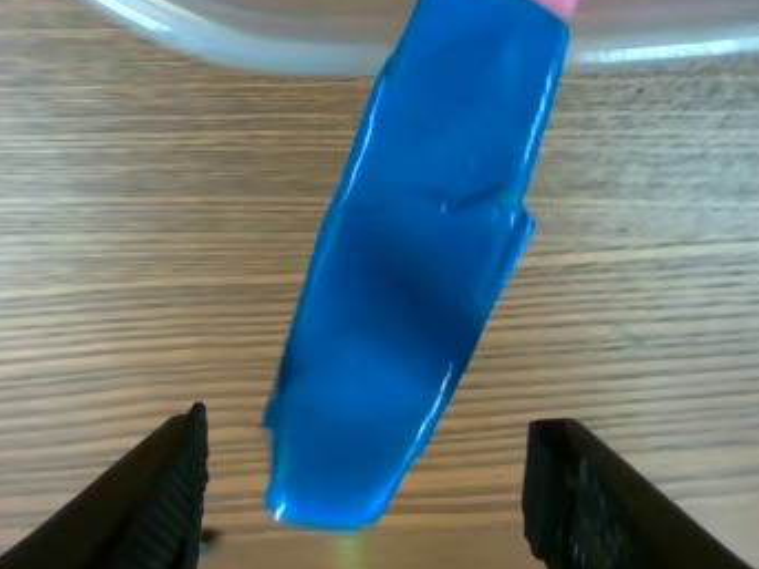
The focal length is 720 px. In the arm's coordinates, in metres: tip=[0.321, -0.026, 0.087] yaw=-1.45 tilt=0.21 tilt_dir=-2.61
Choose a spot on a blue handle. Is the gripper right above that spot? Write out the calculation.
Blue handle: at (425, 226)
Going straight down, the gripper lands at: (374, 430)
Offset right in the image: about 0.007 m
Offset up in the image: about 0.027 m
Image right, in the arm's axes = (cos(yaw), sin(yaw)) = (cos(-1.45), sin(-1.45)) = (0.121, -0.993)
Image up, in the arm's axes = (-sin(yaw), cos(yaw)) = (0.993, 0.121)
Move = offset right * image right + offset up * image up = 0.007 * (0.121, -0.993) + 0.027 * (0.993, 0.121) = (0.028, -0.004) m
Goal = tip + move = (0.321, -0.026) + (0.028, -0.004) = (0.349, -0.030) m
Length of the move = sqrt(0.028^2 + (-0.004)^2) = 0.028 m
Lined up (within 0.02 m)? 0.028 >= 0.02, so no
